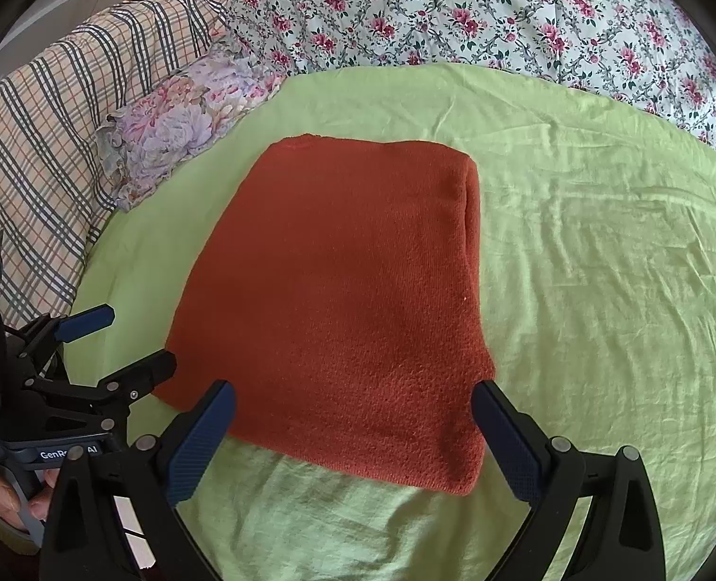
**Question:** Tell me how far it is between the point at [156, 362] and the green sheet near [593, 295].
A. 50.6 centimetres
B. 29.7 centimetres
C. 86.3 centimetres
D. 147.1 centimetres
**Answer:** B

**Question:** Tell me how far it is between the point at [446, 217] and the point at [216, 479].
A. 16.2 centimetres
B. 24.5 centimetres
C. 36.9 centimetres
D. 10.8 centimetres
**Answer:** B

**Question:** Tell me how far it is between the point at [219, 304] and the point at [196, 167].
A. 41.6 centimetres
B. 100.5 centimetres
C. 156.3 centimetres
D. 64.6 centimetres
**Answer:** A

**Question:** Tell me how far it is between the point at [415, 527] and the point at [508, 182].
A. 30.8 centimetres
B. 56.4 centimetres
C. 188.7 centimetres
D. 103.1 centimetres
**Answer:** A

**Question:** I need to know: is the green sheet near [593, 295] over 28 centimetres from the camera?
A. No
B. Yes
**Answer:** A

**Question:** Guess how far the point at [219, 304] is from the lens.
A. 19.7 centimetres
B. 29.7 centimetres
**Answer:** A

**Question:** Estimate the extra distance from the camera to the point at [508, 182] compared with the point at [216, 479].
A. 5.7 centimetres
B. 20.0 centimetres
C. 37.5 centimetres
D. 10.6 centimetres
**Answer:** D

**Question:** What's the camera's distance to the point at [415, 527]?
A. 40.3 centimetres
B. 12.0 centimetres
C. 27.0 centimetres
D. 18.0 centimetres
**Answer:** B

